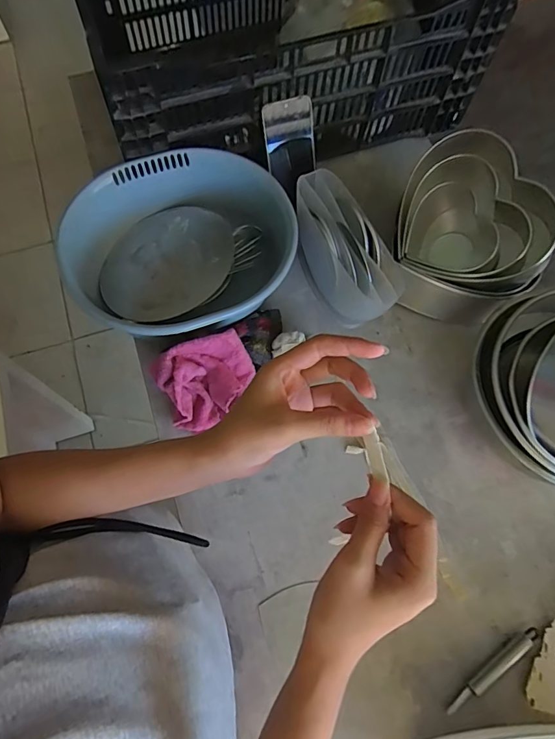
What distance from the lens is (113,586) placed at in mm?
309

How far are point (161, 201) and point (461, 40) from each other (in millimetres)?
504

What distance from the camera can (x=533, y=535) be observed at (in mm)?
573

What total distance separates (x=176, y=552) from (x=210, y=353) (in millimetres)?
258

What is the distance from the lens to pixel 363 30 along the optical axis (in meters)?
0.628

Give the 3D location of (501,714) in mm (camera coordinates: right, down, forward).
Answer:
(245, 386, 491)

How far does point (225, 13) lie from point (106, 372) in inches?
38.13

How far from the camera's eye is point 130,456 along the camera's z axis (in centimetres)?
32.1

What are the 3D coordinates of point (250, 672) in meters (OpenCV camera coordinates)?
(-0.033, 0.352, 0.493)

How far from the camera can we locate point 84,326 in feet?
4.560

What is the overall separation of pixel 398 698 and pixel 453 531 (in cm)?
20.5

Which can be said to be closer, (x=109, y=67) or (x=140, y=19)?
(x=109, y=67)

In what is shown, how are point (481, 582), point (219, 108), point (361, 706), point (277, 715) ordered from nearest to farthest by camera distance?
point (277, 715)
point (361, 706)
point (481, 582)
point (219, 108)

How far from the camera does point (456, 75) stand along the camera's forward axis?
2.434 ft

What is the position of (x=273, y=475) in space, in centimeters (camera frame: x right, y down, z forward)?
(-0.9, 14.6, 59.0)

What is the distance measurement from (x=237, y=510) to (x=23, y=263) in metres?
1.342

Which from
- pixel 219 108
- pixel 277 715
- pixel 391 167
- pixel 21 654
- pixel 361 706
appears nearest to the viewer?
pixel 21 654

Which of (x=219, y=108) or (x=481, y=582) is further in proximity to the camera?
(x=219, y=108)

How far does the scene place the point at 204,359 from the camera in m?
0.589

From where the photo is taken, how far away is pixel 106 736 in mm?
230

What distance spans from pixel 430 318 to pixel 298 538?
1.226 ft

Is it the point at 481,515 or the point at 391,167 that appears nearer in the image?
the point at 481,515

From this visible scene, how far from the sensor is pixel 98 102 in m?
0.831
